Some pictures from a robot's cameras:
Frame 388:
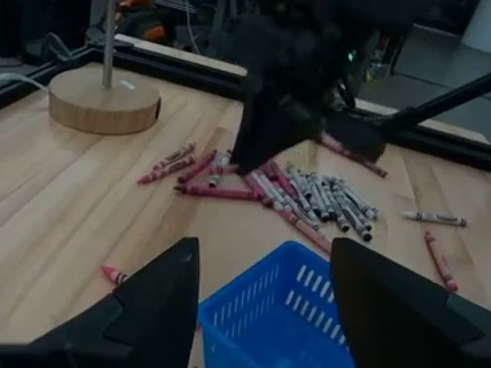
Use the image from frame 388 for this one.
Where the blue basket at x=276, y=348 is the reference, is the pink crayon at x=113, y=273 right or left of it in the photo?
left
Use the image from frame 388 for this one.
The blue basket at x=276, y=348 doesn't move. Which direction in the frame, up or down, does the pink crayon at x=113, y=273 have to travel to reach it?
down
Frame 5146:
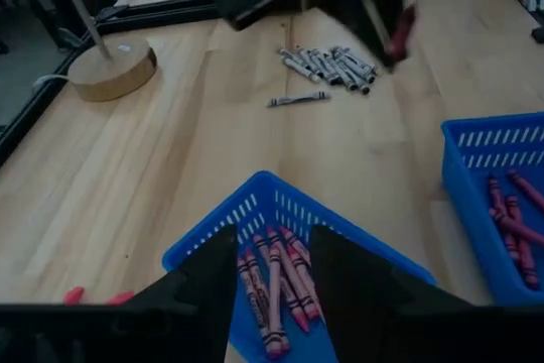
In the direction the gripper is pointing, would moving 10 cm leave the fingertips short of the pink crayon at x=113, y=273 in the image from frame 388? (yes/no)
yes
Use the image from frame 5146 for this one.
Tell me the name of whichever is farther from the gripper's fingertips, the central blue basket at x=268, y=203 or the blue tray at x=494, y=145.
the blue tray
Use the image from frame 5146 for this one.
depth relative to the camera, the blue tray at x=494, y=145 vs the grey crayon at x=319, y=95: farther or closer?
closer
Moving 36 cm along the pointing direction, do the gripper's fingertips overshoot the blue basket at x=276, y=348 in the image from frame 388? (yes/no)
yes
